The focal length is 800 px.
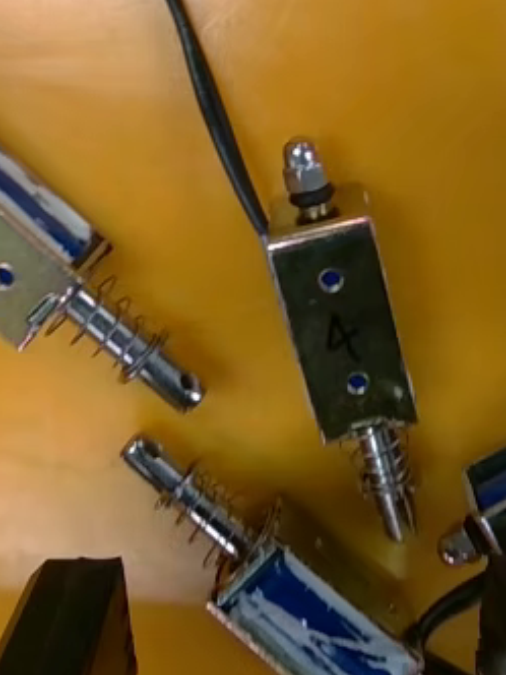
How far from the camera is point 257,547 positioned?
121 millimetres

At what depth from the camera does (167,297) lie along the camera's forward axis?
0.118 metres

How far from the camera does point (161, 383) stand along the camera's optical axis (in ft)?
0.371

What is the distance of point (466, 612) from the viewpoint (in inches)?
5.29

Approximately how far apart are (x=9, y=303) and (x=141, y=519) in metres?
0.046

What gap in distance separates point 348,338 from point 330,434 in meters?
0.014

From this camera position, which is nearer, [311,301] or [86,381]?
[311,301]

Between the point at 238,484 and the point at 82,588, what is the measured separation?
0.106ft

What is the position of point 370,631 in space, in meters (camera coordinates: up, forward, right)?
(-0.042, 0.122, 0.017)

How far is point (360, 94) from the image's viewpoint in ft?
0.344

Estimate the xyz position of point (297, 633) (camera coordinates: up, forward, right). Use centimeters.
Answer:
(-4.2, 12.3, 0.7)

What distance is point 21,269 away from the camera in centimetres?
10.2

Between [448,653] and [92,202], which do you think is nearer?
[92,202]

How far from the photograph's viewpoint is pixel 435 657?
13.7cm

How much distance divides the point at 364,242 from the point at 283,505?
0.156 feet

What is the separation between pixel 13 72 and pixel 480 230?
6.9cm

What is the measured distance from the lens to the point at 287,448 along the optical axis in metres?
0.126

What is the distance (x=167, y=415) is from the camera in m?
0.126

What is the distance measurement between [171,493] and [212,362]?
2.0 centimetres

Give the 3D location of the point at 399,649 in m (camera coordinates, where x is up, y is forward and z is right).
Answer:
(-0.044, 0.122, 0.021)

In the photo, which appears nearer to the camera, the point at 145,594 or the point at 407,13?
the point at 407,13
